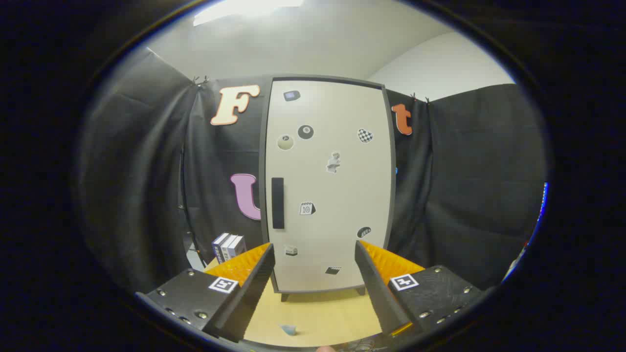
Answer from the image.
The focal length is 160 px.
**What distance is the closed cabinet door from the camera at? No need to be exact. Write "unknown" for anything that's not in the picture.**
The estimated depth of the closed cabinet door from the camera is 42 cm.

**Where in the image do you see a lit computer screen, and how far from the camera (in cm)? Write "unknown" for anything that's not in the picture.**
unknown

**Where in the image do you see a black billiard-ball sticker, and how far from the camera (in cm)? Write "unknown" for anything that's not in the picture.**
(x=305, y=131), 41 cm

